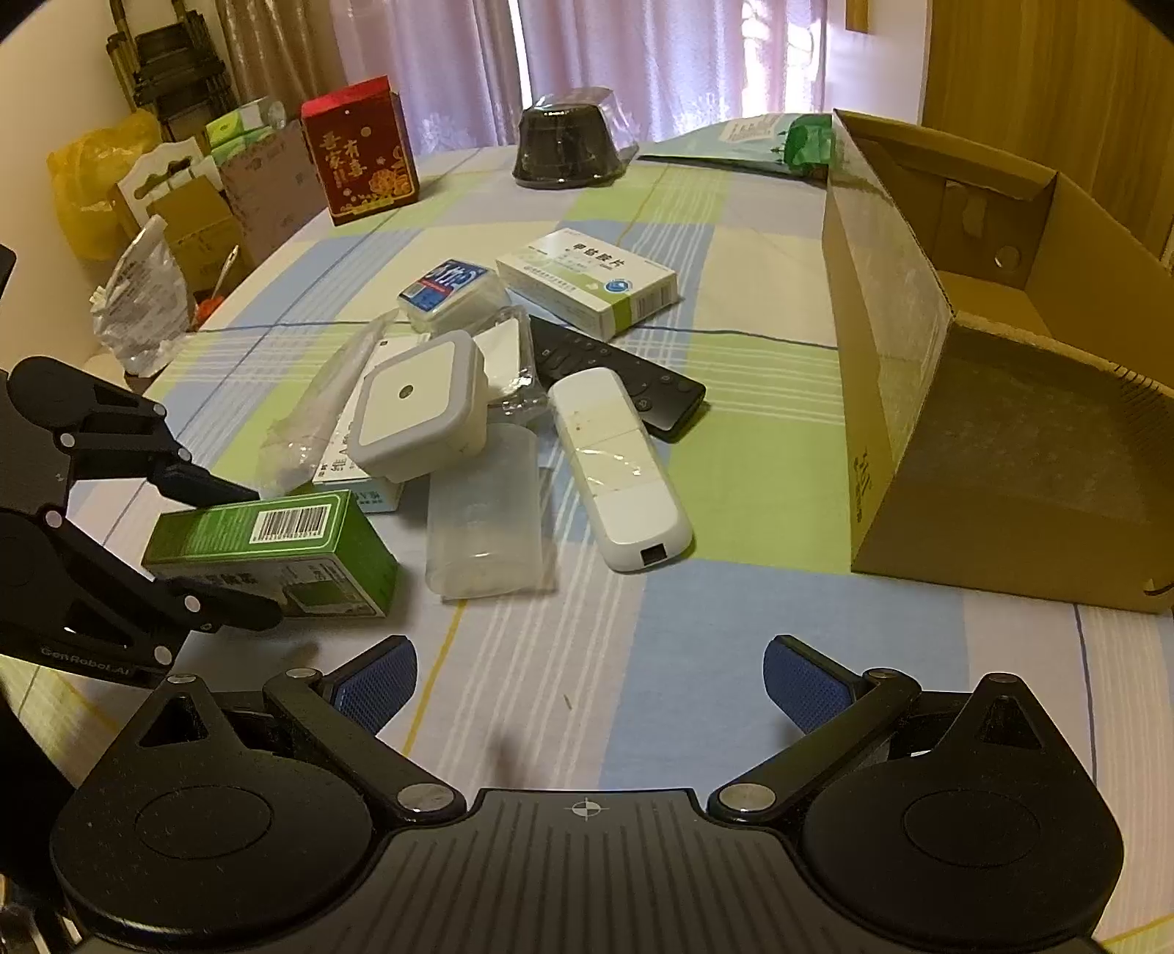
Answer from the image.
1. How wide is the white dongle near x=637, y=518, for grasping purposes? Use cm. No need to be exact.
4 cm
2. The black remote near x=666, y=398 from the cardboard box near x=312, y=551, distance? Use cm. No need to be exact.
19 cm
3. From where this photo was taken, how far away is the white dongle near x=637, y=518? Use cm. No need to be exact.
23 cm
